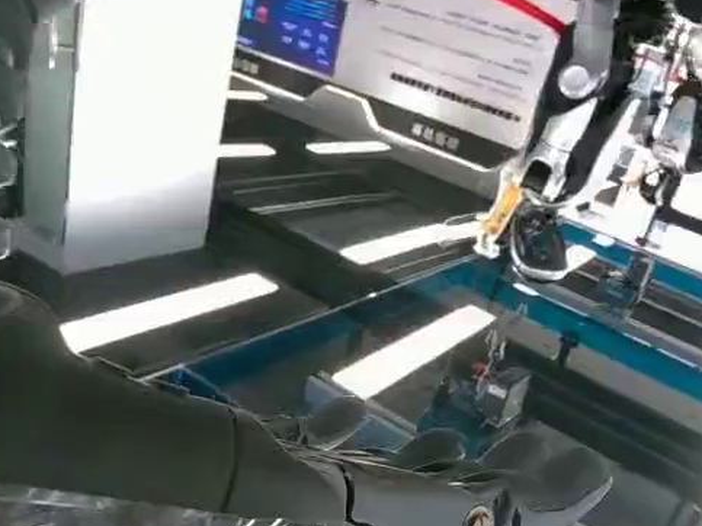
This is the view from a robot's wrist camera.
Which lies at the greater depth: the surface at (580, 186) or the surface at (660, 130)?
Options: the surface at (580, 186) | the surface at (660, 130)
Answer: the surface at (660, 130)
In this picture, how far from the camera is the surface at (624, 77)?
Options: 286 centimeters | 165 centimeters | 498 centimeters
Answer: 165 centimeters
distance from the surface at (42, 85) to the surface at (548, 201)?
Options: 168 centimeters | 266 centimeters | 420 centimeters
Answer: 266 centimeters
Give the 3D distance separating the surface at (660, 130) and the surface at (580, 186).
Options: 389 centimeters | 232 centimeters
Answer: 232 centimeters
Need depth of the surface at (42, 85) from the camera.
Options: 330 centimeters | 714 centimeters | 1548 centimeters | 152 centimeters
Answer: 330 centimeters
How far away from the viewer does the surface at (548, 201) sit?
Options: 174 centimeters | 301 centimeters
Answer: 174 centimeters
